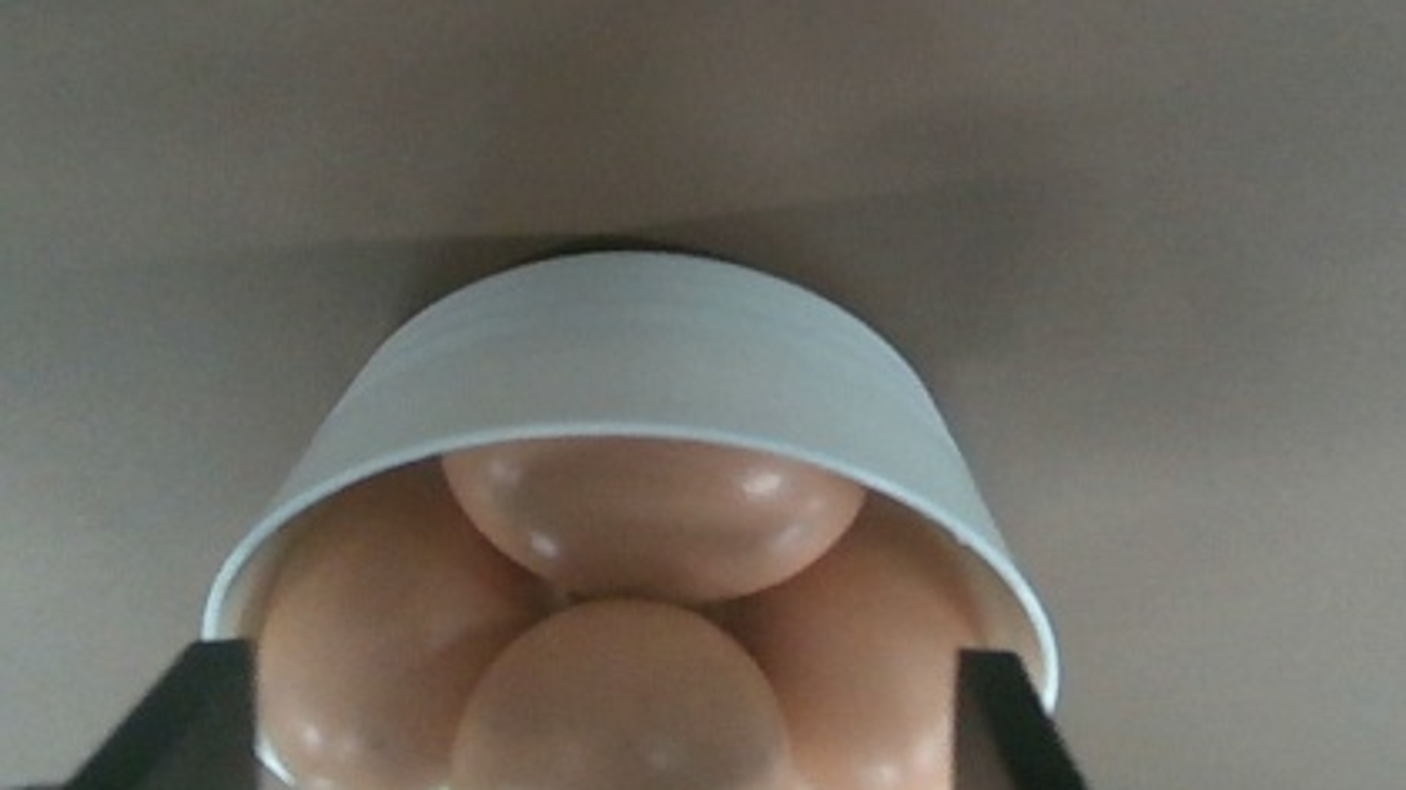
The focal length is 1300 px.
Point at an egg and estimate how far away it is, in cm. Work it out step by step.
Position in the image: (614, 513)
Edges: (464, 507), (841, 529)
Span in pixels = √((841 − 464)² + (529 − 507)²) = 378 px
True span ≈ 5.0 cm
Depth = focal length × true span ÷ span in pixels = 1300 × 5.0 ÷ 378 = 17.2 cm
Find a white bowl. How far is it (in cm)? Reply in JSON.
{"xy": [620, 343], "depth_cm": 16.1}
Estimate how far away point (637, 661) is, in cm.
15.7
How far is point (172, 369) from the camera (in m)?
0.206
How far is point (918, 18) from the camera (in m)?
0.165
